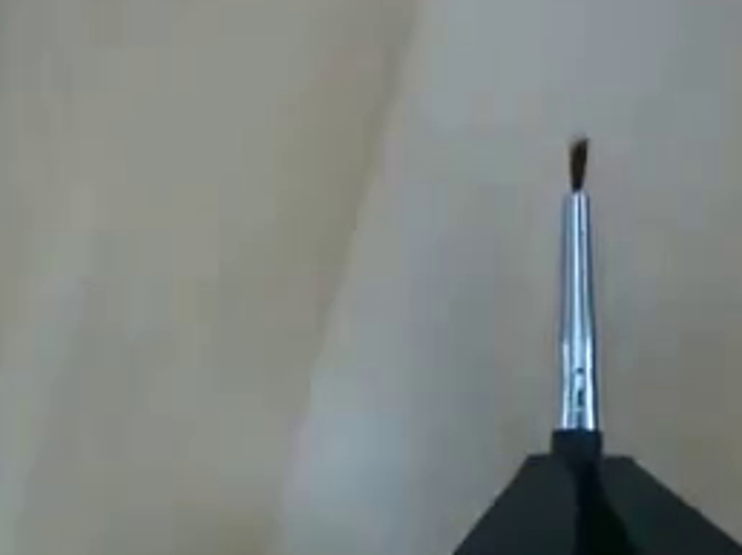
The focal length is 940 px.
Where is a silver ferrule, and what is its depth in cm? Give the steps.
Position in the image: (576, 392)
Edge pixels: (579, 194), (579, 429)
Apparent size = 429 - 194 = 235 px
Actual size: about 3.0 cm
Depth = focal length * actual size / apparent size = 940 * 3.0 / 235 = 12.0 cm
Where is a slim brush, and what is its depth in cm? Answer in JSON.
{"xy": [576, 309], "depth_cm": 12.0}
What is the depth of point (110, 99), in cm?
12.7
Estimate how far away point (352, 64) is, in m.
0.126
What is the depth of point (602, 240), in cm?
12.1
